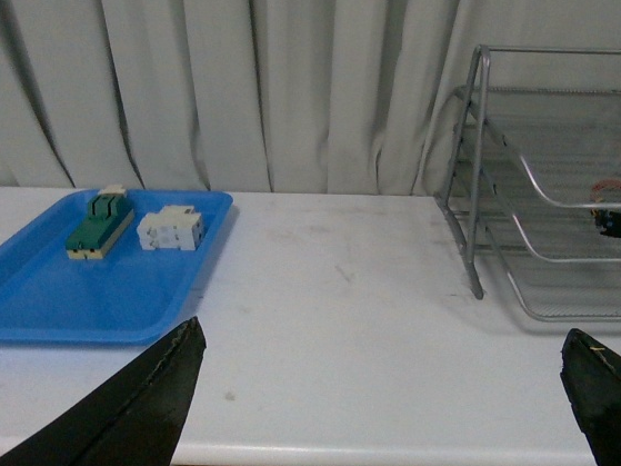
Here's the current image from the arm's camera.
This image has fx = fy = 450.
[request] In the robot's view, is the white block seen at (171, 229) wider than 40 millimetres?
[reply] Yes.
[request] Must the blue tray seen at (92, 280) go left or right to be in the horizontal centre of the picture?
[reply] Right.
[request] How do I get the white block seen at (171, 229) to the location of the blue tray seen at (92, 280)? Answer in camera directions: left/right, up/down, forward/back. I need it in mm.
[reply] Left by 83 millimetres, down by 63 millimetres and back by 42 millimetres.
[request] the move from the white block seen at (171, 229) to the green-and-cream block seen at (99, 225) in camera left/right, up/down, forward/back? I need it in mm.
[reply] Left by 104 millimetres, up by 6 millimetres and forward by 12 millimetres.
